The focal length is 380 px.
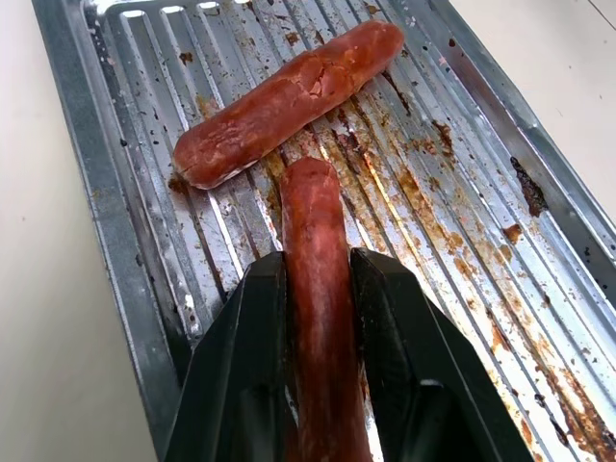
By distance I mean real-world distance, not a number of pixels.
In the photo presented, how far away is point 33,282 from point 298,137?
0.086 metres

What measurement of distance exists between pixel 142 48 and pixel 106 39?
0.011 m

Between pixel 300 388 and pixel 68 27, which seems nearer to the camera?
pixel 300 388

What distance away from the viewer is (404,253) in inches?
4.65

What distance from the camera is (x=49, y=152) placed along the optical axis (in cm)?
11.2

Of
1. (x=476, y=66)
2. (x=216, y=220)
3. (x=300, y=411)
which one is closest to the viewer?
(x=300, y=411)

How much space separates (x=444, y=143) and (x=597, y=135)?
0.257 ft

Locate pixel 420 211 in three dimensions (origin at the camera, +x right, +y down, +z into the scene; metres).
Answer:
(0.039, -0.006, 0.124)

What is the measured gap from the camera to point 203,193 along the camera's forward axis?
109 millimetres

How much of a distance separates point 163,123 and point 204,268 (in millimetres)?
48

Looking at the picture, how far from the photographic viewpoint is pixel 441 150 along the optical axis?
0.135 metres

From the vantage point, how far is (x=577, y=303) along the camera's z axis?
0.122 meters

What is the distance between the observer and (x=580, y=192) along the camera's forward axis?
12.6 cm

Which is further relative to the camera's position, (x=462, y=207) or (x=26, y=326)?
(x=462, y=207)

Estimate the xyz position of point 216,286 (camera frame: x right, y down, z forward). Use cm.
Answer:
(-2.2, 1.5, 10.0)

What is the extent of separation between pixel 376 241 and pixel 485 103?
0.241 ft

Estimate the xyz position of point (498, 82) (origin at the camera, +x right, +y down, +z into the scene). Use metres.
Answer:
(0.073, -0.055, 0.140)

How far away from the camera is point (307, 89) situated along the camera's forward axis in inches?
4.39

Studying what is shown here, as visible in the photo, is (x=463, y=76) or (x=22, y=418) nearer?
(x=22, y=418)

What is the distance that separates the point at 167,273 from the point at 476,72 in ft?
0.425

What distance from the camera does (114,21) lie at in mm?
121

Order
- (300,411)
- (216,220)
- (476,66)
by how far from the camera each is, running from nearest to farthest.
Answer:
(300,411) < (216,220) < (476,66)

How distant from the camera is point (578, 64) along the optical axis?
172 mm
